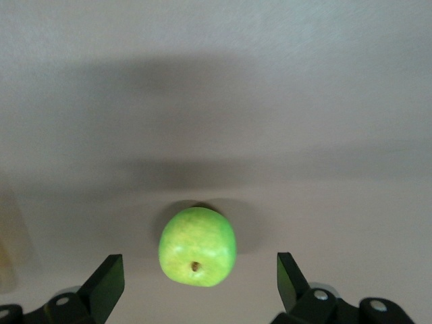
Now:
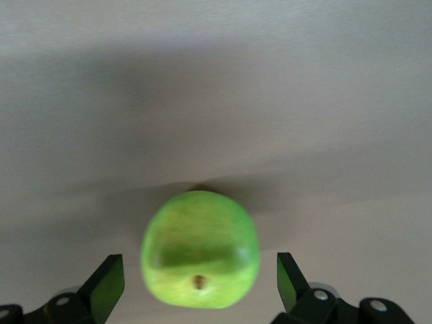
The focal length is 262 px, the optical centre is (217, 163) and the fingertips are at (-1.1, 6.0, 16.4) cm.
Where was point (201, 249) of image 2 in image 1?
[198, 245]
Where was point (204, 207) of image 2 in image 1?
[202, 218]
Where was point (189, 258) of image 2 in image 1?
[190, 250]
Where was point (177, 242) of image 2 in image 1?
[183, 239]
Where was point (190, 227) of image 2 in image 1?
[191, 231]
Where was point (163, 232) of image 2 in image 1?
[174, 232]
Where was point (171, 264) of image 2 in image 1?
[178, 252]
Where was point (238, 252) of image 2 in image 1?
[221, 249]
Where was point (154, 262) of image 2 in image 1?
[167, 250]
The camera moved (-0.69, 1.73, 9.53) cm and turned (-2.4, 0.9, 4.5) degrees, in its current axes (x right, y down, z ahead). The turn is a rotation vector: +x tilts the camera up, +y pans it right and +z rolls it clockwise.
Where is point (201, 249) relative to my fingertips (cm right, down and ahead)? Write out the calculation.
In image 1: (198, 245)
Lens distortion: small
Corrected for the turn = (198, 245) rotated by (2.4, -0.9, -4.5) degrees = (200, 235)
Parallax in y = 235 - 249 = -14 px
Pixels from centre = 235 - 163 = 72 px
Depth = (focal length * move down - pixels from centre * move ahead) / parallax = (262 * 1.73 - 72 * 9.53) / (-14) = (453.26 - 686.16) / (-14) = -232.9 / (-14) = 16.6 cm
Right of the camera = (x - centre x) * depth / focal length = (201 - 217) * 16.6 / 262 = -1.0 cm
Down from the camera = (y - centre y) * depth / focal length = (249 - 163) * 16.6 / 262 = 5.4 cm
From the fingertips = (right, down, depth) - fingertips = (-1.0, 5.4, 16.6) - (-1.1, 6.0, 16.4) = (0.1, -0.6, 0.2) cm
Would closing now pinch that exact spot? yes
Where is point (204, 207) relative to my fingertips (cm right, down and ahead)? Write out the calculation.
In image 1: (202, 218)
Lens distortion: small
Corrected for the turn = (202, 218) rotated by (2.4, -0.9, -4.5) degrees = (202, 208)
Parallax in x = 202 - 204 = -2 px, too small to triangulate
Depth by eye: about 17.2 cm
Right of the camera = (x - centre x) * depth / focal length = (204 - 217) * 17.2 / 262 = -0.9 cm
Down from the camera = (y - centre y) * depth / focal length = (207 - 163) * 17.2 / 262 = 2.9 cm
From the fingertips = (right, down, depth) - fingertips = (-0.9, 2.9, 17.2) - (-1.1, 6.0, 16.4) = (0.2, -3.1, 0.8) cm
Would closing now pinch that exact spot? no
